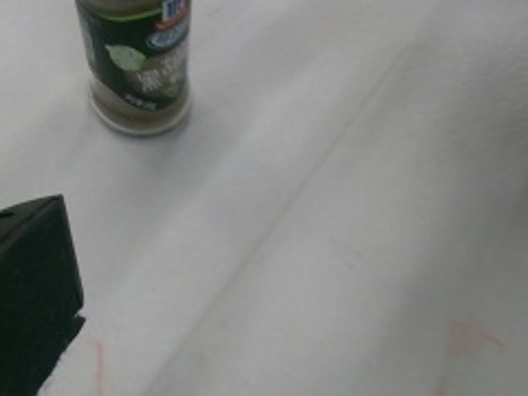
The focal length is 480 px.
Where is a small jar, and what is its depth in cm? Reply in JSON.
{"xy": [135, 25], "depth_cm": 14.6}
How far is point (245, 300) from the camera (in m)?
0.184
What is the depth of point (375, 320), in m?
0.193
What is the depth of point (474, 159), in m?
0.236
